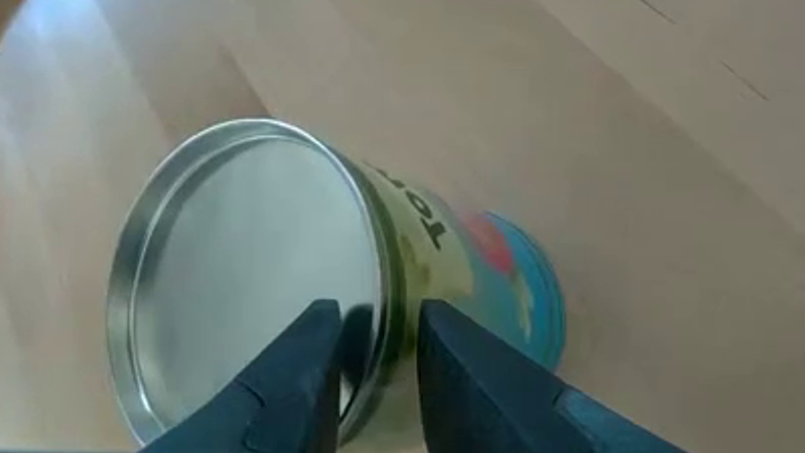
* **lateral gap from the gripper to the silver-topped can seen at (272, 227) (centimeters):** 1.8 left
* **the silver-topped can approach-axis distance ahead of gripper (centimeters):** 2.1
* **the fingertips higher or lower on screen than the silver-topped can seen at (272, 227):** lower
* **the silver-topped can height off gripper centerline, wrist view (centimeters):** 0.9 up
